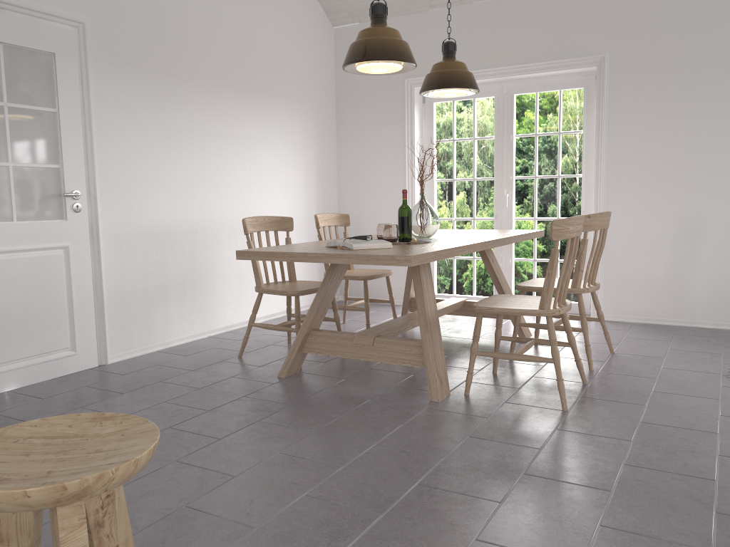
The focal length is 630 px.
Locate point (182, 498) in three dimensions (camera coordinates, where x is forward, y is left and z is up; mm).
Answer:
(2135, 618, -762)

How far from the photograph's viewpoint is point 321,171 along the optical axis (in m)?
5.95

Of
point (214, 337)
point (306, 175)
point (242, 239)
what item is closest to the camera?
point (214, 337)

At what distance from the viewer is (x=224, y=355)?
13.6 feet

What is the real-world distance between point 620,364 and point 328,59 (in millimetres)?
3879

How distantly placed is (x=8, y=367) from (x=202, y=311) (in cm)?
146

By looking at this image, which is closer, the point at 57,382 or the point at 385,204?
the point at 57,382

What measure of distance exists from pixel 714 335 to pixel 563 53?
2.43m

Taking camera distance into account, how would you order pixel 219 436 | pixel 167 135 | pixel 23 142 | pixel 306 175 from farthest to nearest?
pixel 306 175
pixel 167 135
pixel 23 142
pixel 219 436

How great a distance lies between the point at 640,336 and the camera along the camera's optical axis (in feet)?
14.7

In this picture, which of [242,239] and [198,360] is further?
[242,239]

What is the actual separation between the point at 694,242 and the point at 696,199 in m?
0.32

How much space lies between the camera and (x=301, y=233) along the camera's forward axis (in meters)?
5.72

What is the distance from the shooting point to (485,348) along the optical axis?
13.8ft

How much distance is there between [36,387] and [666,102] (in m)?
4.64

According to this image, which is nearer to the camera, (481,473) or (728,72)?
(481,473)

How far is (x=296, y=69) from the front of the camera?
5546mm

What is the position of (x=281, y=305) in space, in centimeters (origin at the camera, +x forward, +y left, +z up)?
(550, 73, -28)

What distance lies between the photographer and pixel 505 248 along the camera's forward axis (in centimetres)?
564

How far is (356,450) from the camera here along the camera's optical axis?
2.52 meters

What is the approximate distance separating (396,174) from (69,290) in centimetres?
313

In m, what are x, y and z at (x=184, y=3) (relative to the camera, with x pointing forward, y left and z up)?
(4.39, 1.26, 1.88)

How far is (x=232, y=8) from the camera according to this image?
4.81 meters
